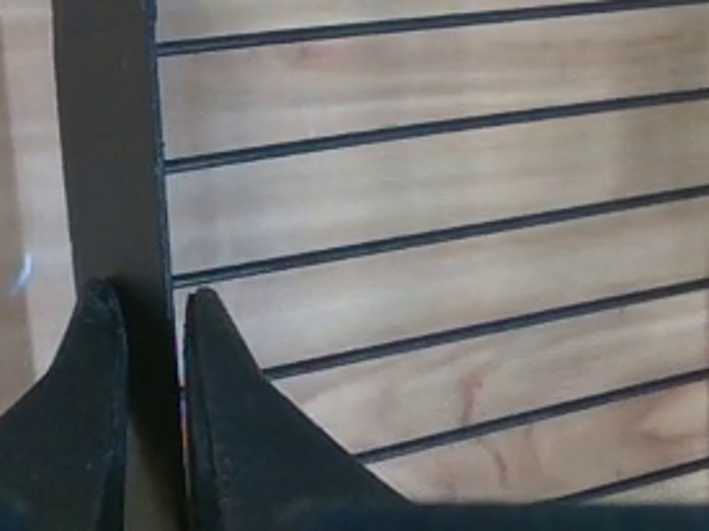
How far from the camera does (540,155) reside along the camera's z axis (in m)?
0.228

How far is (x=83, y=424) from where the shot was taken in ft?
0.314

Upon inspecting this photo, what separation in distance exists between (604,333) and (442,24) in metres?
0.076

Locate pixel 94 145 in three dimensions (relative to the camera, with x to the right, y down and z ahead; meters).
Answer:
(-0.038, -0.017, 0.157)

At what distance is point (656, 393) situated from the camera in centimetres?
25.4

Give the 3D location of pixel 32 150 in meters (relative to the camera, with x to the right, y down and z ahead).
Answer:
(-0.053, -0.019, 0.178)

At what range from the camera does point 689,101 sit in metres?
0.244

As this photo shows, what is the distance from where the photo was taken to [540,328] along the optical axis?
0.772ft

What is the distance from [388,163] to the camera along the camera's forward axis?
21.1 centimetres

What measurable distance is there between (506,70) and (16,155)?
0.097 m

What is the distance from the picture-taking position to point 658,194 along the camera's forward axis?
0.244 meters

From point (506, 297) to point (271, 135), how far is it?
0.062 metres

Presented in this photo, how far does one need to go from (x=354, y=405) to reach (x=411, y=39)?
7.0cm

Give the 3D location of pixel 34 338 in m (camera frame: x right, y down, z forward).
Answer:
(-0.054, 0.013, 0.184)

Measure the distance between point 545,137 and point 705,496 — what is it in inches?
3.68

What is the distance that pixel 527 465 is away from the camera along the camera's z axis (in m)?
0.240

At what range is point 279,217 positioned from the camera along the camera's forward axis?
0.663ft

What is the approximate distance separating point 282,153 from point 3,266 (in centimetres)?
5.3
